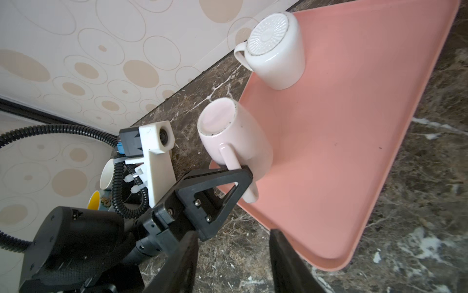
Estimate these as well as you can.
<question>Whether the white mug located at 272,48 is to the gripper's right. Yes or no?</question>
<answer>Yes</answer>
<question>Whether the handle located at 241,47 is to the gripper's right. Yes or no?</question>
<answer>Yes</answer>
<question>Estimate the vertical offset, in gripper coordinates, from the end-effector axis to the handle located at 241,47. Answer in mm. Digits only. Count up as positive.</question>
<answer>103</answer>
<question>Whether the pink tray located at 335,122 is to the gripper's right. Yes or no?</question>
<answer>Yes</answer>
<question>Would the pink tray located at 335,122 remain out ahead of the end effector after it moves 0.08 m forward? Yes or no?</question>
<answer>Yes</answer>
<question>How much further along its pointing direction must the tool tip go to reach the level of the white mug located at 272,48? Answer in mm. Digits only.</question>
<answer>221</answer>
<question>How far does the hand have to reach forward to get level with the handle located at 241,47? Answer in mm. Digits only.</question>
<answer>287</answer>
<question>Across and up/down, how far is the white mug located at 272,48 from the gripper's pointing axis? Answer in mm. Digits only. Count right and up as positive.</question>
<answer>(62, 99)</answer>
